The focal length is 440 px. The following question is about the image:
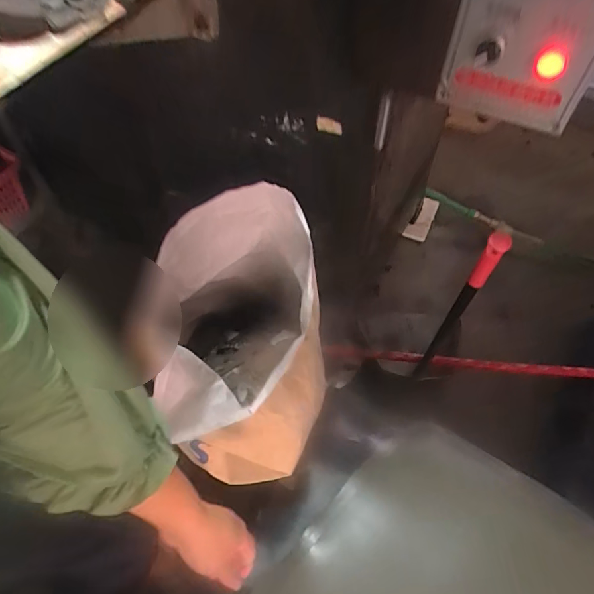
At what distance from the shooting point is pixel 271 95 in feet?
2.502

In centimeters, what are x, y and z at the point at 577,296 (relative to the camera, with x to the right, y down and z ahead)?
(89.1, -0.1, 139.4)

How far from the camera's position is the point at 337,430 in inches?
36.48

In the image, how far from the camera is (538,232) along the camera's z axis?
1763 millimetres

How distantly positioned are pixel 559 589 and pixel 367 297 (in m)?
0.771

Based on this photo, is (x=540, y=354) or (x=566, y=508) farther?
(x=540, y=354)

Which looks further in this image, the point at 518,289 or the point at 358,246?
the point at 518,289

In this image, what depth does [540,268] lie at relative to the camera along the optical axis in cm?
148.3

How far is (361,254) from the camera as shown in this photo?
98.6cm

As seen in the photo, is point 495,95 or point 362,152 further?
point 362,152

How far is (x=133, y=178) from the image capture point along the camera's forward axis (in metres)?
1.145

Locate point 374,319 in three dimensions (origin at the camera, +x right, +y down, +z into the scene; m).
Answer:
(0.233, 0.067, 1.326)

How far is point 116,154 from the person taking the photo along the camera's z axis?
109.2 centimetres

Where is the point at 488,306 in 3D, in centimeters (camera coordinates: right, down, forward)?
(66.4, 3.3, 152.7)

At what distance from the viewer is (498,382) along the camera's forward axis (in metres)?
1.264

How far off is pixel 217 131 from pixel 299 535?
2.458 ft

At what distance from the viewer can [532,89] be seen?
46.2 centimetres

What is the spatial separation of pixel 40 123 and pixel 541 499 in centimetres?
140.6

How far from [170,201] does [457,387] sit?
97.0 cm

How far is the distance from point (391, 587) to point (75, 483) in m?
0.706

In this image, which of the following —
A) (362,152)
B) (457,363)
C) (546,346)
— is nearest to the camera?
(362,152)

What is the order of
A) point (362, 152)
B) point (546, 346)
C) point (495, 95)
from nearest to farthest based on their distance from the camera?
point (495, 95)
point (362, 152)
point (546, 346)

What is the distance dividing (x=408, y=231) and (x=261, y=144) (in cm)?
87.4
